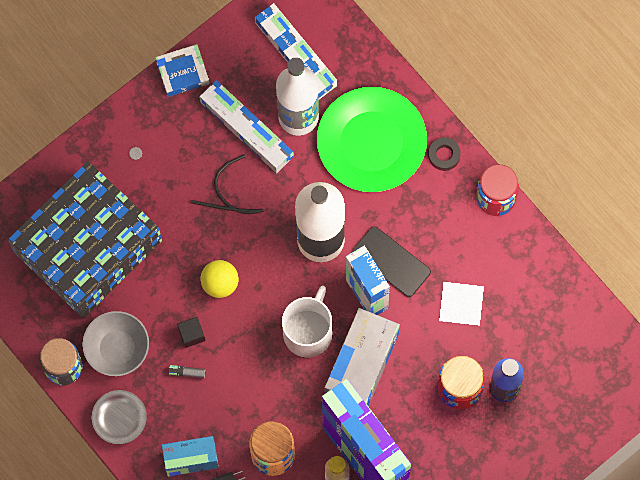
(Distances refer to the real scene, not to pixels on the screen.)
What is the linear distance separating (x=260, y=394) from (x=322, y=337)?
156 mm

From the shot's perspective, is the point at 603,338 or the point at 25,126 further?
the point at 25,126

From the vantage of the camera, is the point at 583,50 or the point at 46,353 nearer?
the point at 46,353

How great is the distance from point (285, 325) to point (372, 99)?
46.7cm

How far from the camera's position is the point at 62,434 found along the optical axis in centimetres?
578.6

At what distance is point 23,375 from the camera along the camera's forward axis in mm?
5819

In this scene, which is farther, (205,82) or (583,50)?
(583,50)

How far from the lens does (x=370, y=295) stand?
4908 mm

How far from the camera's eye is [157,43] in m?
6.01

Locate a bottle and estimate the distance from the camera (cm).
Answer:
(337, 469), 486.6 cm

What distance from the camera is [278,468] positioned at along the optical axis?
4935mm

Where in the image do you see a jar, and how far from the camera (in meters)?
(497, 190), 5.027 meters

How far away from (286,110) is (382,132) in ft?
0.73

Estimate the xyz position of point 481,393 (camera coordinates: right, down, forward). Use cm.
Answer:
(29.5, 28.0, 501.7)

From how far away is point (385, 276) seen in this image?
5.09m

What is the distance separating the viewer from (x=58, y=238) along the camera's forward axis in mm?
5020

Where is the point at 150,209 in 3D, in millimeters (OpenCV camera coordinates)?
(-317, -57, 5135)

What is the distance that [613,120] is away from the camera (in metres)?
5.95

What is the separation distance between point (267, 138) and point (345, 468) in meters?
0.66
